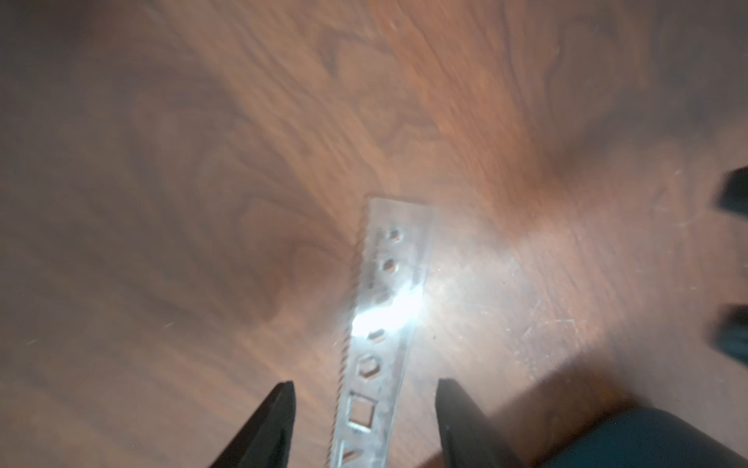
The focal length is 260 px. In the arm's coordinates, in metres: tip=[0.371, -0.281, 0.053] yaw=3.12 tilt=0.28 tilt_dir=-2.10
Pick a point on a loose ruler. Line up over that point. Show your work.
Loose ruler: at (381, 325)
Where the gripper would land: (358, 325)
Gap right in the picture ≈ 0.012 m
Gap up in the picture ≈ -0.002 m
Picture right, in the arm's axes = (cos(yaw), sin(yaw)) = (cos(3.12), sin(3.12)) = (-1.000, 0.022)
Picture up, in the arm's axes = (-sin(yaw), cos(yaw)) = (-0.022, -1.000)
Move = gap right × picture right + gap up × picture up = 0.012 × (-1.000, 0.022) + (-0.002) × (-0.022, -1.000) = (-0.012, 0.002) m
New position = tip + move = (0.371, -0.281) + (-0.012, 0.002) = (0.359, -0.279) m
Distance to move = √((-0.012)² + 0.002²) = 0.012 m
Already lined up (within 0.02 m)? 0.012 < 0.02, so yes
